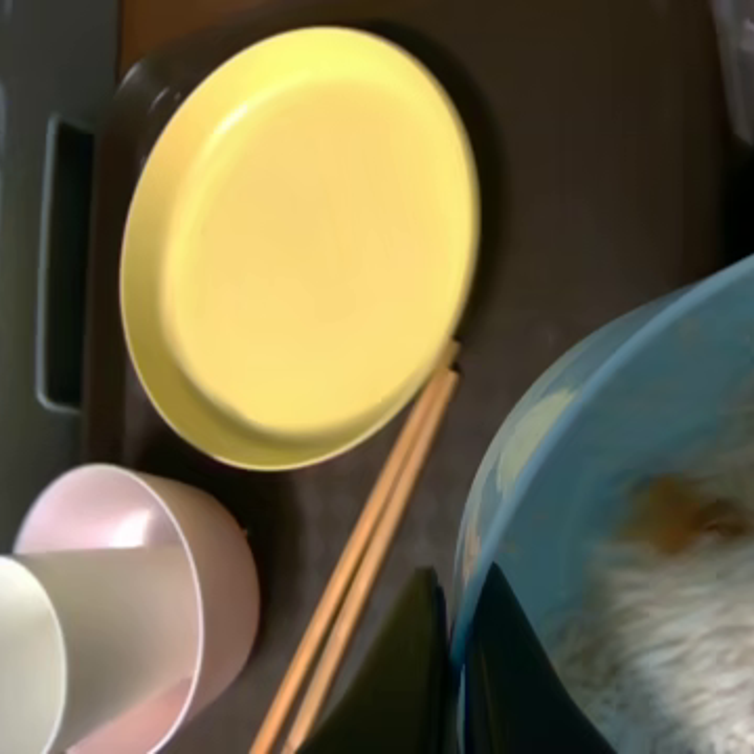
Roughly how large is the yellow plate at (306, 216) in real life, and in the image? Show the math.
True size ≈ 18.4 cm
Edge pixels: (199, 446), (398, 49)
Size in the image = √((398 − 199)² + (446 − 49)²) = 444 px
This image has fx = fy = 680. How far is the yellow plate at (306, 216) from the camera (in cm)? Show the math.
Depth = focal length × true size / size in the image = 680 × 18.4 / 444 = 28.2 cm
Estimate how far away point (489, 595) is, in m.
0.081
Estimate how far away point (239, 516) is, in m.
0.304
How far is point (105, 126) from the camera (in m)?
0.353
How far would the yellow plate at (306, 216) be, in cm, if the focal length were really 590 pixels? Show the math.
Depth = focal length × true size / size in the image = 590 × 18.4 / 444 = 24.5 cm
